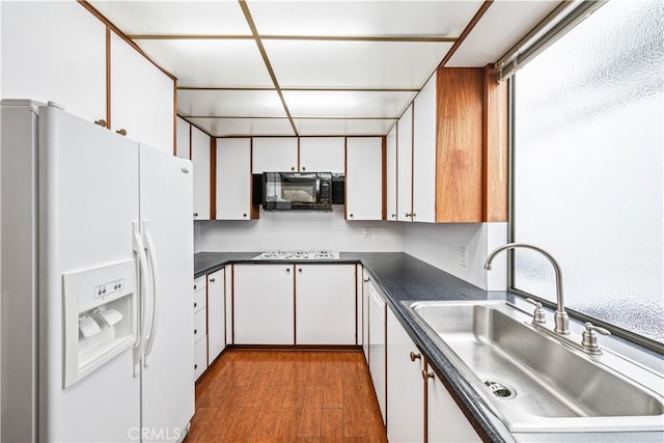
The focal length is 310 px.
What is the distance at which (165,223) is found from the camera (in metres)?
1.45

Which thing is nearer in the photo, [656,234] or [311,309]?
[656,234]

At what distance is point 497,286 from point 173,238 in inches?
70.0

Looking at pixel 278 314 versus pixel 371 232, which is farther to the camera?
pixel 371 232

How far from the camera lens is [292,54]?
1641 mm

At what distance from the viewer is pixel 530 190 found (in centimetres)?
164

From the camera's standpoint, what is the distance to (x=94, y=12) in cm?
132

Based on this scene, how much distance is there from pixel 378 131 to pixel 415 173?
1.07 meters

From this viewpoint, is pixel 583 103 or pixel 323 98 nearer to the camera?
pixel 583 103

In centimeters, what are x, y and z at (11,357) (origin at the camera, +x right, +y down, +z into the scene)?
(-88, 37, 85)

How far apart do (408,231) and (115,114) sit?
9.13 feet

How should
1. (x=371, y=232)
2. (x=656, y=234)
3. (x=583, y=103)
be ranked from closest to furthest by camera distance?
1. (x=656, y=234)
2. (x=583, y=103)
3. (x=371, y=232)

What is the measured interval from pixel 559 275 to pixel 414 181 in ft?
4.18

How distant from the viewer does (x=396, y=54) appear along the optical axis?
1.65m

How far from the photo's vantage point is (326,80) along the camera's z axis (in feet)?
6.43

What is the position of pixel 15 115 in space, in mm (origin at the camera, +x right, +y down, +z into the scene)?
(-865, -289, 845)

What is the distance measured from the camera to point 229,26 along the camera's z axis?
1.41 m

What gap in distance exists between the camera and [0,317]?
853mm

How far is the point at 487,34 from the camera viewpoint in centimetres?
143

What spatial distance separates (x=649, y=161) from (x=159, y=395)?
2134mm

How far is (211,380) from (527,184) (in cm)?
263

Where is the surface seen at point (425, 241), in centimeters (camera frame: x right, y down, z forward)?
(87, 18, 286)

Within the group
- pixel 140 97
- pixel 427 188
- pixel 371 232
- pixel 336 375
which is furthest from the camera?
pixel 371 232
